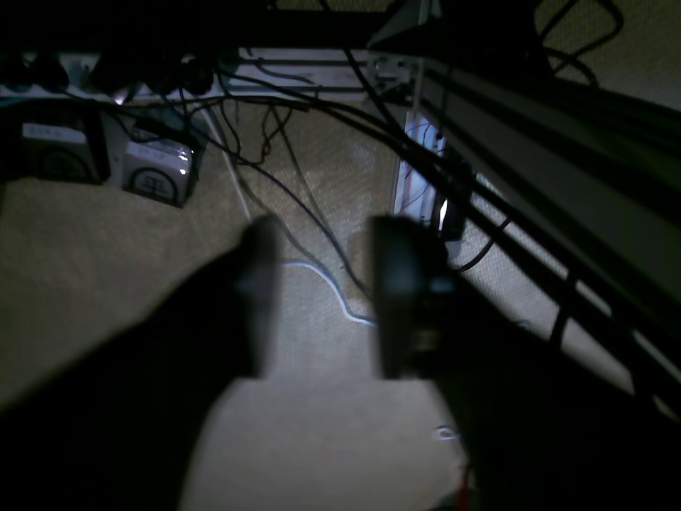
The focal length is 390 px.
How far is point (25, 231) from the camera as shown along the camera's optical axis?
628 mm

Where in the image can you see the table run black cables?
(327, 107)

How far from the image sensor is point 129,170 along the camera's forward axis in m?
0.544

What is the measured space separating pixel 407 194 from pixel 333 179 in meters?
0.116

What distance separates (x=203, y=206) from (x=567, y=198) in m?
0.534

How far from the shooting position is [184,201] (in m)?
0.573

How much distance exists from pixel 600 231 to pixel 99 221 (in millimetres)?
680

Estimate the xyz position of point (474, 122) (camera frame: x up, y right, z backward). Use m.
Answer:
(0.098, 0.099, -0.287)

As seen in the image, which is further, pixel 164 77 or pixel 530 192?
pixel 164 77

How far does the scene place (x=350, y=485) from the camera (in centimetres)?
100.9

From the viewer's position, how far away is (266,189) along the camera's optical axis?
59.7 centimetres

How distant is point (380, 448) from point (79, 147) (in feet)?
2.841

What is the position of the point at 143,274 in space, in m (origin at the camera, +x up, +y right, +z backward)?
(-0.033, -0.348, -0.672)

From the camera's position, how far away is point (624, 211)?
0.151 metres

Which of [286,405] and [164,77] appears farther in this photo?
[286,405]

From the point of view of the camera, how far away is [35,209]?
1.991ft

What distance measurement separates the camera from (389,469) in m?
0.972

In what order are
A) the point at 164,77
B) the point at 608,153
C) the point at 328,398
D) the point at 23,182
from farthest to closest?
1. the point at 328,398
2. the point at 23,182
3. the point at 164,77
4. the point at 608,153
